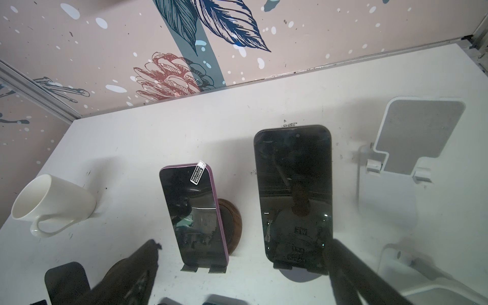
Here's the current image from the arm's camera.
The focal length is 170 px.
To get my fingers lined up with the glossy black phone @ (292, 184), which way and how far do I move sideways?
Something like 5.1 centimeters to the right.
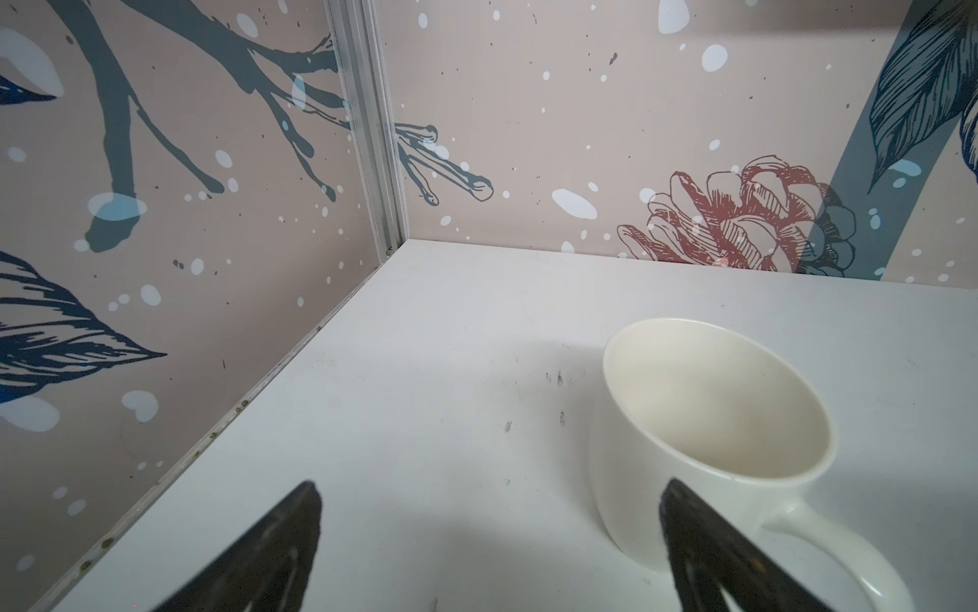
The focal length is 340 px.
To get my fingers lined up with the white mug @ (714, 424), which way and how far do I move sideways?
Something like 11.8 centimeters to the right.
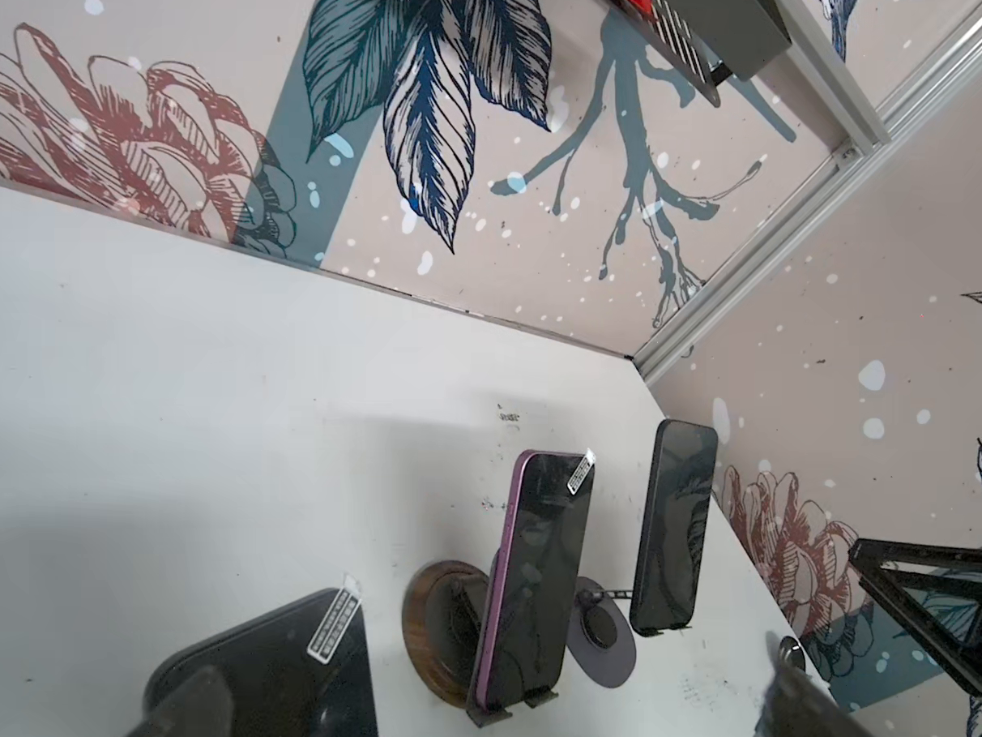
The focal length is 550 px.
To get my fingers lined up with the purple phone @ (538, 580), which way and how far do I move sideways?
Something like 3.1 centimeters to the right.
